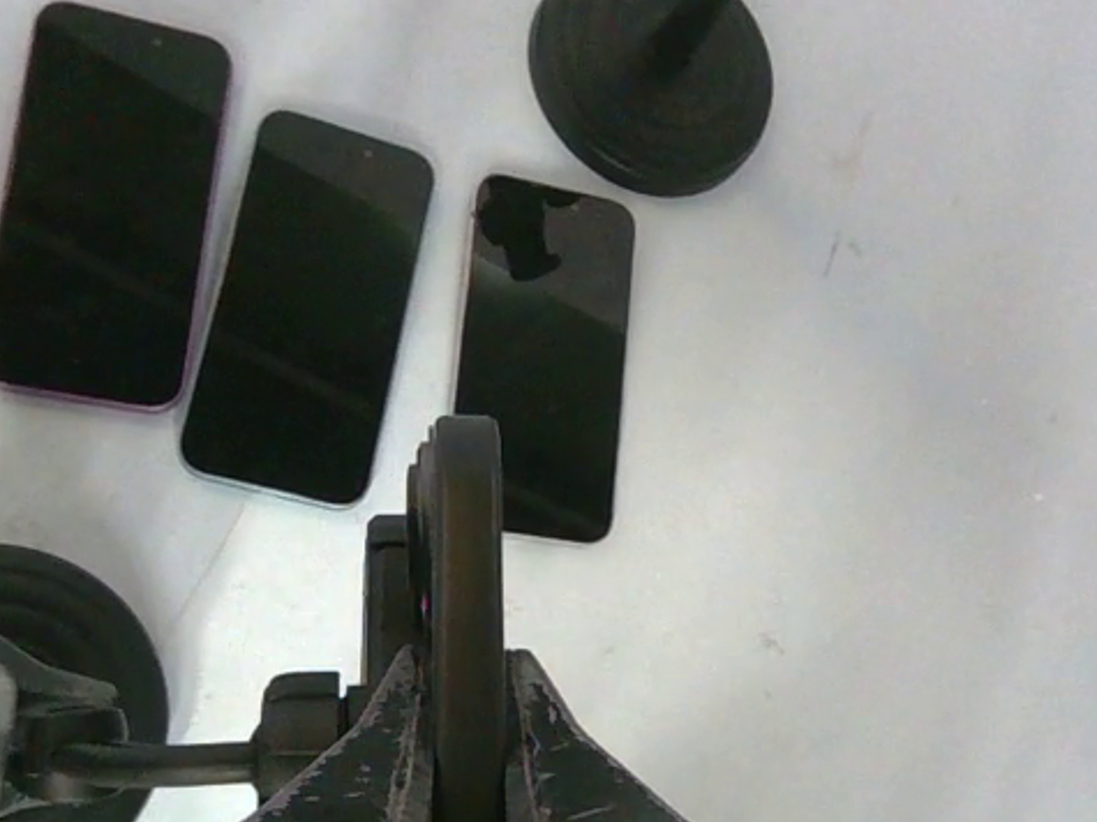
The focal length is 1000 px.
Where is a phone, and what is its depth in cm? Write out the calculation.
Location: (292, 377)
Edge pixels: (267, 486), (356, 132)
Apparent span = √((356 − 267)² + (486 − 132)²) = 365 px
Physical span ≈ 14.4 cm
Depth = focal length × physical span / apparent span = 1000 × 14.4 / 365 = 39.5 cm
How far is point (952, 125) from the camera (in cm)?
48.7
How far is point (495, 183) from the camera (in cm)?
40.0
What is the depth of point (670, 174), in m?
0.423
